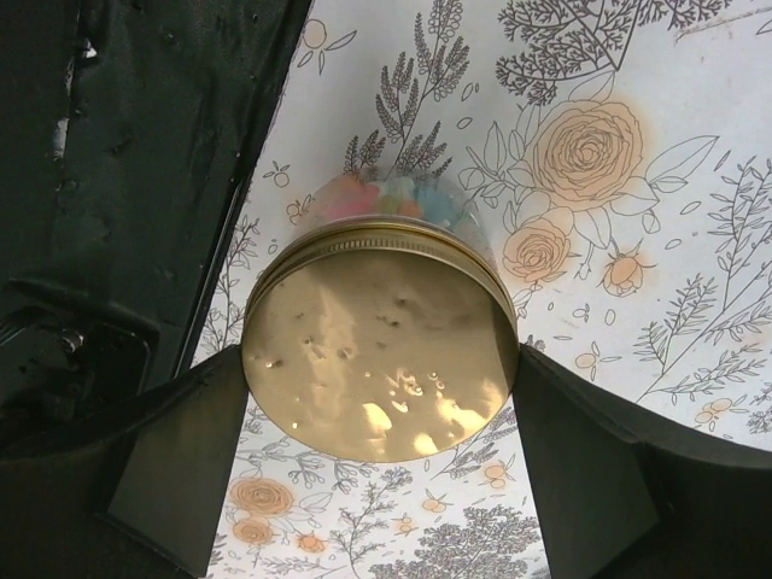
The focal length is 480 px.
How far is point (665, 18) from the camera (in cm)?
14.7
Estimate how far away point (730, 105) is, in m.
0.159
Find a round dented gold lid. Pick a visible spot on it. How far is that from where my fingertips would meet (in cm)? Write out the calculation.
Where the fingertips would meet: pixel (382, 355), depth ≈ 14.9 cm
Round dented gold lid: pixel (379, 344), depth ≈ 13.3 cm
Forward = object depth - fingertip depth = 13.3 - 14.9 = -1.6 cm
Right of the fingertips ≈ -0.1 cm
Down from the fingertips ≈ -0.5 cm
Total distance = √(forward² + right² + down²) = √((-1.6)² + (-0.1)² + (-0.5)²) = 1.7 cm
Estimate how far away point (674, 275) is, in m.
0.195
